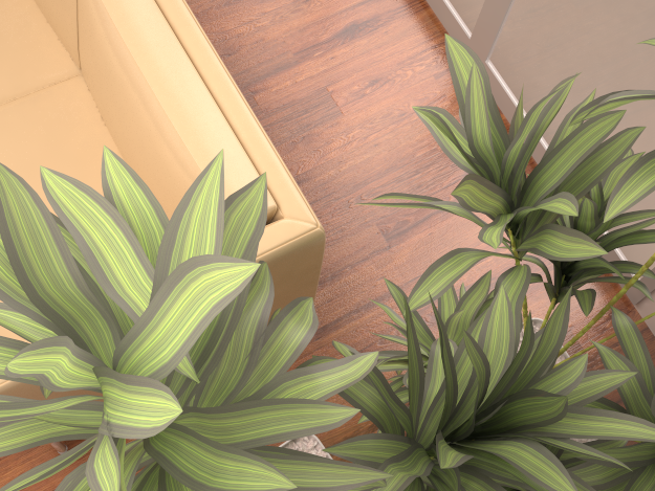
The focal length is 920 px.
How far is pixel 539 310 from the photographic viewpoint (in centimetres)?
302

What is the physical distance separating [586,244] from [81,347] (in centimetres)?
89

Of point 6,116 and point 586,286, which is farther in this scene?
point 586,286

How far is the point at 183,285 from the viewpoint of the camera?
85 centimetres

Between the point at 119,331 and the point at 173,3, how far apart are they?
1463 mm

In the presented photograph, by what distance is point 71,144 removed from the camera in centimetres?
266

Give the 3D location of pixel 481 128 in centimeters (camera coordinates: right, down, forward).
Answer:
(27, -21, 163)

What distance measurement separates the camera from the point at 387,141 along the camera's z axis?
321cm

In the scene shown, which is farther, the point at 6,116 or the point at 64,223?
the point at 6,116

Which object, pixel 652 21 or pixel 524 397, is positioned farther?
pixel 652 21

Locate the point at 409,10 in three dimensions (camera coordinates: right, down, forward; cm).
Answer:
(30, -85, 342)

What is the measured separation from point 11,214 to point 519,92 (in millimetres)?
2467

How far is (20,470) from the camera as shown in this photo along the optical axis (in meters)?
2.70

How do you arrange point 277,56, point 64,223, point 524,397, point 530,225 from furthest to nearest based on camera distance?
1. point 277,56
2. point 530,225
3. point 524,397
4. point 64,223

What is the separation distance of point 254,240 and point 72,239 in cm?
22

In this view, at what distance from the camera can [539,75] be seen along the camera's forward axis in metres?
2.96

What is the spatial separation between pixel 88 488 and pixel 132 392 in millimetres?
393

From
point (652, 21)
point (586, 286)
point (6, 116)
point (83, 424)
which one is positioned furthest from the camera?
point (586, 286)

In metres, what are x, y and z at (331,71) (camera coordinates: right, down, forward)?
(0.02, -0.61, 3.30)

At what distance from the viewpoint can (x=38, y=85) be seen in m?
2.74

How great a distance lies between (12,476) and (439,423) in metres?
1.57

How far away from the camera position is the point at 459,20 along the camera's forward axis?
327cm

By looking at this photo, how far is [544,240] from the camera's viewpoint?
1.70 metres
